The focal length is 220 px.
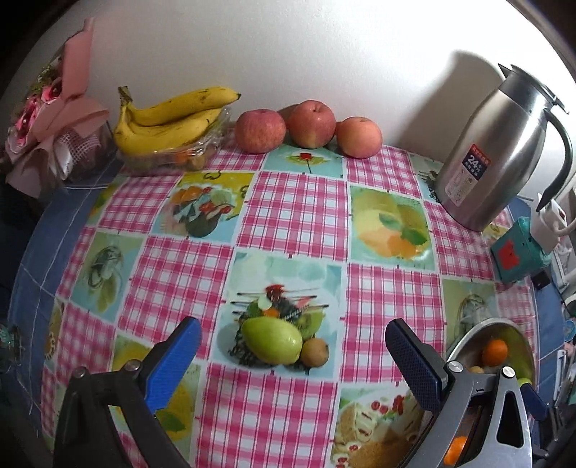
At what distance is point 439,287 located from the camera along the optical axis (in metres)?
0.222

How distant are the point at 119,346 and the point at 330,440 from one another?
0.792 ft

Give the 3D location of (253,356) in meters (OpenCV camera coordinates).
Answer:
(-0.036, 0.096, 0.188)

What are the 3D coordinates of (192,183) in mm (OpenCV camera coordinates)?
(-144, -102, 286)

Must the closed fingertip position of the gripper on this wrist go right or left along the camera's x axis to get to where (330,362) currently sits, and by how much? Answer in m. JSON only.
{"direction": "right", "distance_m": 0.036}

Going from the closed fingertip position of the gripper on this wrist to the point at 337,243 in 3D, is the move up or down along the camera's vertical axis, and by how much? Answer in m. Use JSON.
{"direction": "up", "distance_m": 0.047}

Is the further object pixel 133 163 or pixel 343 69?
pixel 133 163

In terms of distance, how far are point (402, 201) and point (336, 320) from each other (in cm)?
19.5

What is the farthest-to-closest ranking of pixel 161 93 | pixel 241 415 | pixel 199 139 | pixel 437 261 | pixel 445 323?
pixel 161 93 → pixel 199 139 → pixel 437 261 → pixel 445 323 → pixel 241 415

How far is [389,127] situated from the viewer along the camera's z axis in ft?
1.055

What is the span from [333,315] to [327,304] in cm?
1.4

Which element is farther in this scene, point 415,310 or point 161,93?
point 161,93

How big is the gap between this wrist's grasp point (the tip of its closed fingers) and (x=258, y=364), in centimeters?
9.2

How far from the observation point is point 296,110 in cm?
28.6

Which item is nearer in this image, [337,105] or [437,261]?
[437,261]

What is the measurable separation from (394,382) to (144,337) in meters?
0.261

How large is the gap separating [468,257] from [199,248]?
1.172 feet

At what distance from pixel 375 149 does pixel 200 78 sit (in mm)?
324

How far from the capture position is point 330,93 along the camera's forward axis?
0.289m

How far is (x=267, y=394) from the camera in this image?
17.1 cm

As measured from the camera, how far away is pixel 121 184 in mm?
289

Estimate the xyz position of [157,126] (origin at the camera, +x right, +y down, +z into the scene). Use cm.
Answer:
(-22.1, -21.0, 26.9)

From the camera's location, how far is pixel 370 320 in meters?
0.205

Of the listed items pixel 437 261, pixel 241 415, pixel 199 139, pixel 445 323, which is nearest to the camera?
pixel 241 415

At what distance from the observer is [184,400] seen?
161mm

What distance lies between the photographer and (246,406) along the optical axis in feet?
0.540

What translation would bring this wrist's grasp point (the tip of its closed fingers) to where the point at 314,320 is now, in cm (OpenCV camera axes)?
(2.2, 2.9, 7.5)
